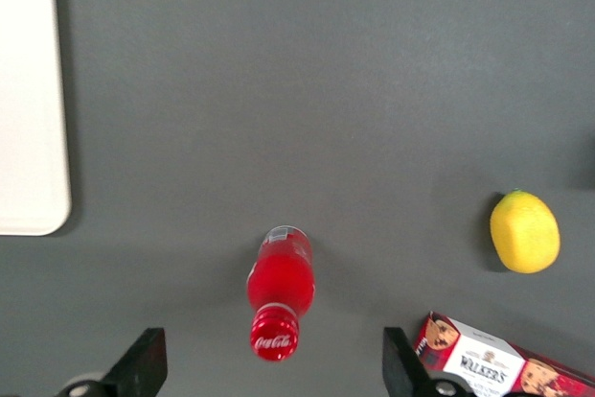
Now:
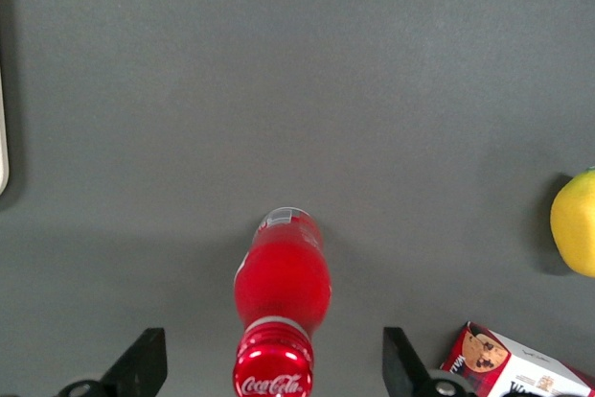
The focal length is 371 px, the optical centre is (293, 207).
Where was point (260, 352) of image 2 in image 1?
[266, 323]
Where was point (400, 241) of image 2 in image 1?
[373, 249]
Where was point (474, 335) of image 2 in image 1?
[434, 321]
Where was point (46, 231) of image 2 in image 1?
[98, 249]
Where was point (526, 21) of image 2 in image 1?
[462, 79]
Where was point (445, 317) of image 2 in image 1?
[412, 308]
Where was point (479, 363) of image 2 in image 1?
[436, 342]
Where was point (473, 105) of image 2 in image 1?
[425, 143]
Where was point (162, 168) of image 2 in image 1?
[187, 198]
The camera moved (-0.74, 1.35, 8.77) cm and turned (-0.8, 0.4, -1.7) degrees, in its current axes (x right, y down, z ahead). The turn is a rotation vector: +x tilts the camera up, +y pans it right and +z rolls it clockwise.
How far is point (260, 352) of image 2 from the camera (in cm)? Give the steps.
Match in image 1: (266, 323)
Lens distortion: small
Corrected for the turn = (266, 323) rotated by (0.8, -0.4, 1.7) degrees = (260, 317)
Shift in y = 317 - 352 = -35 px
Pixels from centre = 317 - 207 = 110 px
Depth = (focal length × move down - pixels from centre × move ahead) / shift = (371 × 1.35 - 110 × 8.77) / (-35) = (500.85 - 964.7) / (-35) = -463.85 / (-35) = 13.3 cm
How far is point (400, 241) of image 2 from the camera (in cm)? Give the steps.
Match in image 1: (373, 249)
Lens distortion: small
Corrected for the turn = (373, 249) rotated by (0.8, -0.4, 1.7) degrees = (369, 246)
Shift in x = 369 - 400 = -31 px
Pixels from centre = 369 - 293 = 76 px
Depth = (focal length × move right - pixels from centre × move ahead) / shift = (371 × (-0.74) - 76 × 8.77) / (-31) = (-274.54 - 666.52) / (-31) = -941.06 / (-31) = 30.4 cm
